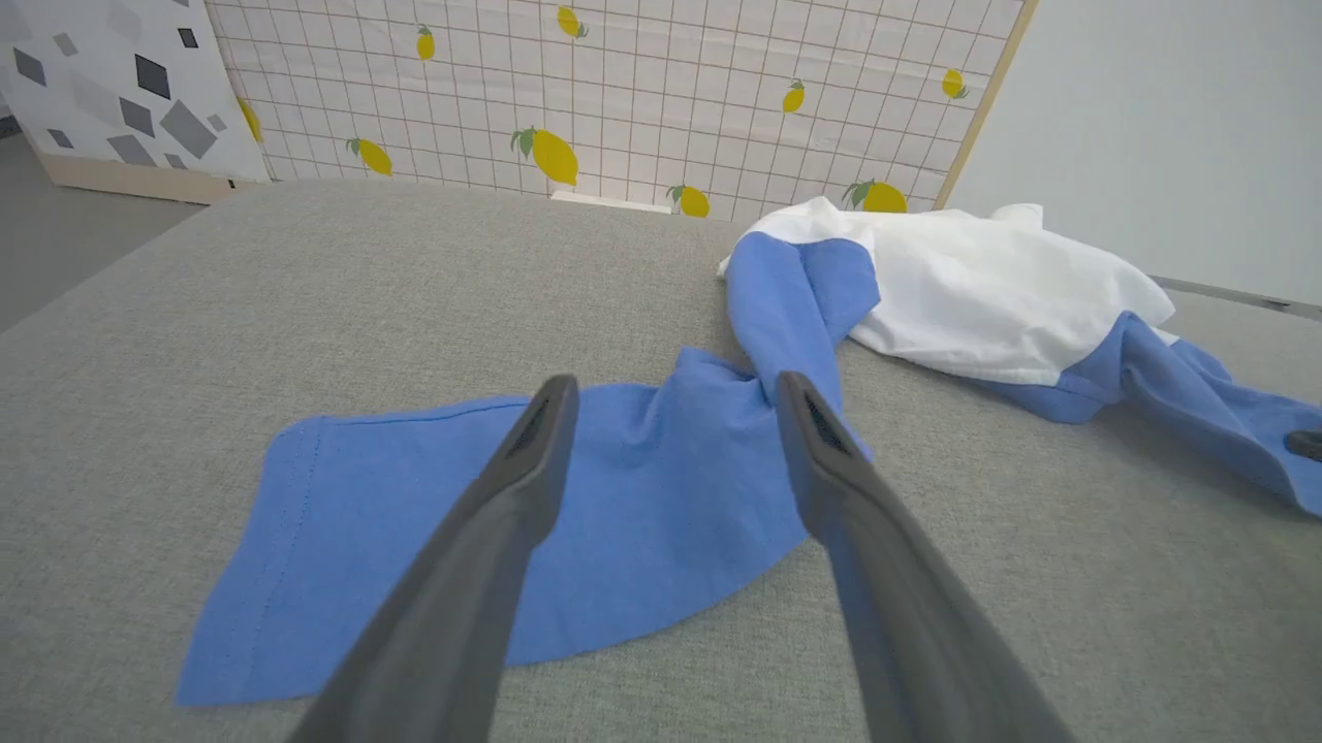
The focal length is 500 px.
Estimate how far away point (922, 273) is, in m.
0.288
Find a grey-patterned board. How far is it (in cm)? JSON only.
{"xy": [104, 94], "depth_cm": 88.3}
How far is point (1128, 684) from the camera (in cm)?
16.7
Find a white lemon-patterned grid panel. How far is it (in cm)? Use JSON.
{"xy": [620, 94], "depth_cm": 81.8}
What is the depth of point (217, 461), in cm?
19.9
